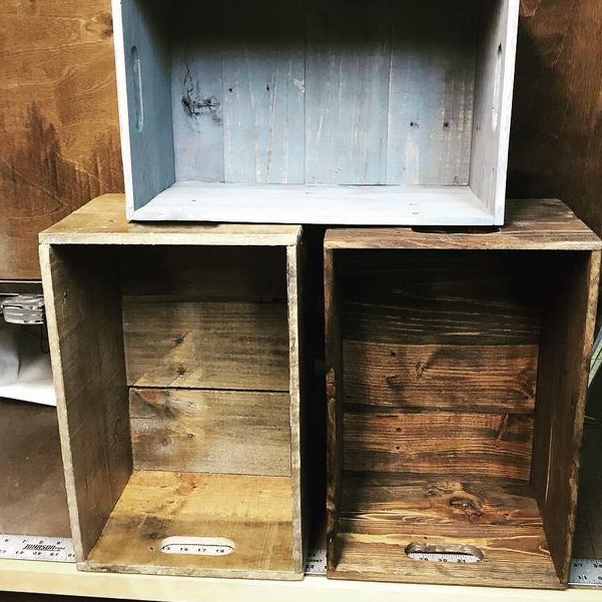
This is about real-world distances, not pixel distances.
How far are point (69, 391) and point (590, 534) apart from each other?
2.56ft

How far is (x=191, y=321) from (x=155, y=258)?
12 centimetres

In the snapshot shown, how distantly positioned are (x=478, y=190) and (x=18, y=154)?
0.71 m

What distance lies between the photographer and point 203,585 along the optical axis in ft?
3.53

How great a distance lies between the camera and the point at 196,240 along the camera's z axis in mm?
970

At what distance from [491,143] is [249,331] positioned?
19.6 inches

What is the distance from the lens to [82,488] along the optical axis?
1111 millimetres

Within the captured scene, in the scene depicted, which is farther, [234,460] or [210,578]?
[234,460]

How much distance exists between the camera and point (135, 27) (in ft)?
3.36

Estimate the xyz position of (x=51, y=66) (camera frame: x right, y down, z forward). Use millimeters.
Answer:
(-382, -359, 1183)

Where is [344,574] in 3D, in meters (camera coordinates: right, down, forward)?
(0.06, 0.37, 1.07)

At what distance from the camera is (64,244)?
1.02 meters

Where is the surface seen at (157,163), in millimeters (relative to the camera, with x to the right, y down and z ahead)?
(-211, -202, 1141)

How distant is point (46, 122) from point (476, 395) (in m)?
0.81

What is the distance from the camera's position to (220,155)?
4.03 feet

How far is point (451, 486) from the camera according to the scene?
1.28 m

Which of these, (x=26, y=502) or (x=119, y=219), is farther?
(x=26, y=502)

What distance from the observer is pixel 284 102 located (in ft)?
3.91

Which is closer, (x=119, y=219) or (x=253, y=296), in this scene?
(x=119, y=219)

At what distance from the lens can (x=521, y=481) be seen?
1.28 m

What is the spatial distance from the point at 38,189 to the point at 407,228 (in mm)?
612
